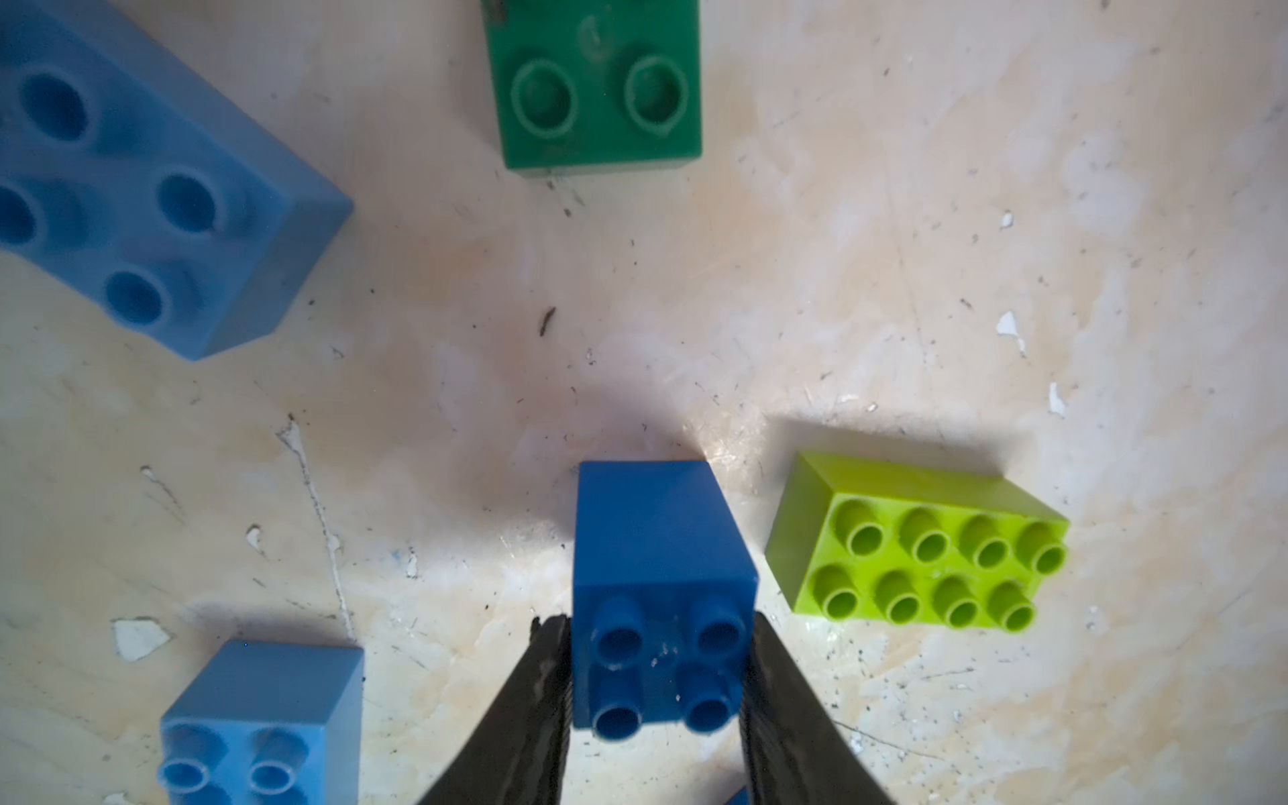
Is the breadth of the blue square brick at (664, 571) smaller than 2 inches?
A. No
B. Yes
B.

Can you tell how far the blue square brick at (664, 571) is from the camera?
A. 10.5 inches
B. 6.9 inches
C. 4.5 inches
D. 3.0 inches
D.

